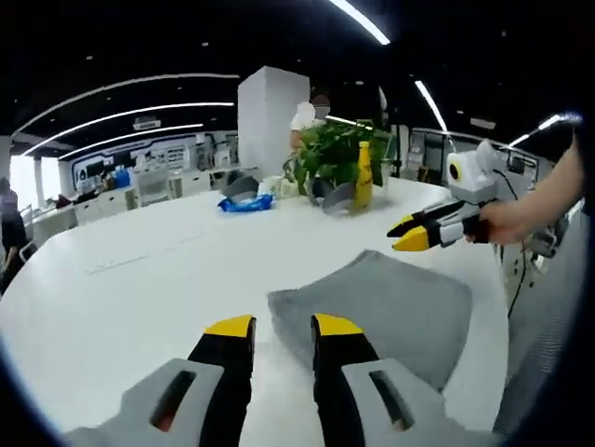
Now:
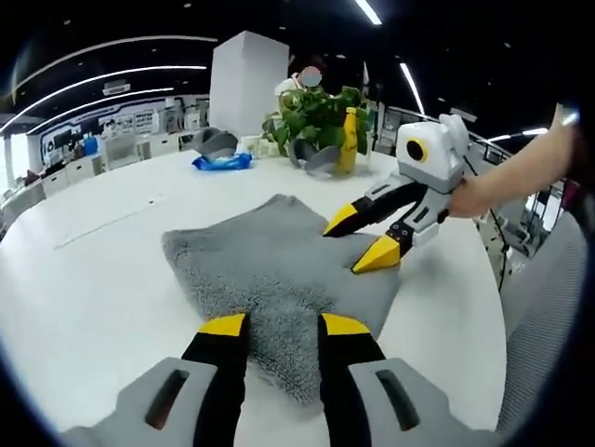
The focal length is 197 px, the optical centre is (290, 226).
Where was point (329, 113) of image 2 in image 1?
[343, 149]
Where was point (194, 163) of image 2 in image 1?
[220, 205]
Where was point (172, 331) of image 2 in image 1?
[186, 345]
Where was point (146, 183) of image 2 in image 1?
[176, 223]
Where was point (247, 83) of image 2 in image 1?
[273, 118]
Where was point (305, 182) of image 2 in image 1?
[322, 220]
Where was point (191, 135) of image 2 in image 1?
[223, 172]
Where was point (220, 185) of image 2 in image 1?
[243, 227]
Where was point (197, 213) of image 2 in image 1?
[219, 253]
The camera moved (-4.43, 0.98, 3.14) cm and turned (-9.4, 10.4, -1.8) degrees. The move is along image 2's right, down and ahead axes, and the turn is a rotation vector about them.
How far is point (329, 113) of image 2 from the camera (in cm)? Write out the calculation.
Same point in image 1: (343, 149)
Lens distortion: too large to triangulate
Depth ≈ 50.7 cm
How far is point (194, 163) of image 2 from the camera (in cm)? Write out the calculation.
Same point in image 1: (220, 205)
Lens distortion: too large to triangulate
Depth ≈ 50.4 cm
